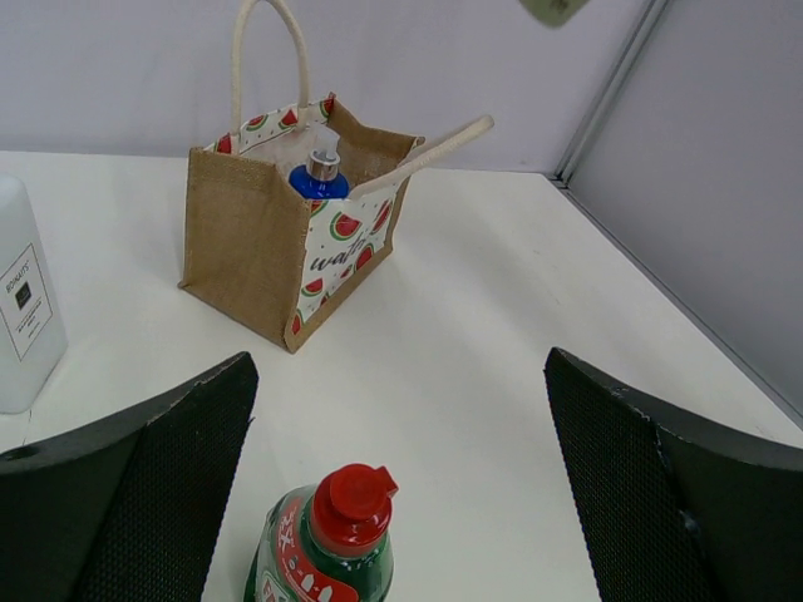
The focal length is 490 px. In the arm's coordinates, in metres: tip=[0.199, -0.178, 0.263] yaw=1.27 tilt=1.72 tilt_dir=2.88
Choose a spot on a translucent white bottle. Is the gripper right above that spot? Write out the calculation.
Translucent white bottle: pixel (31, 329)
Where the gripper would land: (360, 461)
Error right in the image ≈ -0.216 m
Error up in the image ≈ 0.146 m
Image right, in the arm's axes = (cos(yaw), sin(yaw)) = (cos(1.27), sin(1.27)) = (0.296, 0.955)
Image up, in the arm's axes = (-sin(yaw), cos(yaw)) = (-0.955, 0.296)
Move = error right × image right + error up × image up = -0.216 × (0.296, 0.955) + 0.146 × (-0.955, 0.296) = (-0.203, -0.163) m
New position = tip + move = (0.199, -0.178) + (-0.203, -0.163) = (-0.004, -0.341) m
Distance to move = √((-0.203)² + (-0.163)²) = 0.260 m
Lined up (within 0.02 m)? 0.260 ≥ 0.02, so no
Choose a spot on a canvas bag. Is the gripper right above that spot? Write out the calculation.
Canvas bag: pixel (274, 257)
Where the gripper would land: (360, 461)
Error right in the image ≈ -0.069 m
Error up in the image ≈ 0.245 m
Image right, in the arm's axes = (cos(yaw), sin(yaw)) = (cos(1.27), sin(1.27)) = (0.296, 0.955)
Image up, in the arm's axes = (-sin(yaw), cos(yaw)) = (-0.955, 0.296)
Move = error right × image right + error up × image up = -0.069 × (0.296, 0.955) + 0.245 × (-0.955, 0.296) = (-0.254, 0.007) m
New position = tip + move = (0.199, -0.178) + (-0.254, 0.007) = (-0.055, -0.171) m
Distance to move = √((-0.254)² + 0.007²) = 0.254 m
Lined up (within 0.02 m)? 0.254 ≥ 0.02, so no
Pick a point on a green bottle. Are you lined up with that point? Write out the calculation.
Green bottle: pixel (324, 544)
Where the gripper would land: (360, 461)
Error right in the image ≈ -0.007 m
Error up in the image ≈ -0.023 m
Image right, in the arm's axes = (cos(yaw), sin(yaw)) = (cos(1.27), sin(1.27)) = (0.296, 0.955)
Image up, in the arm's axes = (-sin(yaw), cos(yaw)) = (-0.955, 0.296)
Move = error right × image right + error up × image up = -0.007 × (0.296, 0.955) + (-0.023) × (-0.955, 0.296) = (0.020, -0.013) m
New position = tip + move = (0.199, -0.178) + (0.020, -0.013) = (0.219, -0.191) m
Distance to move = √(0.020² + (-0.013)²) = 0.024 m
Lined up (within 0.02 m)? 0.024 ≥ 0.02, so no
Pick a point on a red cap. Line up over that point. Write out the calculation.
Red cap: pixel (353, 508)
Where the gripper would land: (360, 461)
Error right in the image ≈ -0.001 m
Error up in the image ≈ -0.018 m
Image right, in the arm's axes = (cos(yaw), sin(yaw)) = (cos(1.27), sin(1.27)) = (0.296, 0.955)
Image up, in the arm's axes = (-sin(yaw), cos(yaw)) = (-0.955, 0.296)
Move = error right × image right + error up × image up = -0.001 × (0.296, 0.955) + (-0.018) × (-0.955, 0.296) = (0.017, -0.006) m
New position = tip + move = (0.199, -0.178) + (0.017, -0.006) = (0.216, -0.184) m
Distance to move = √(0.017² + (-0.006)²) = 0.018 m
Already lined up (within 0.02 m)? 0.018 < 0.02, so yes
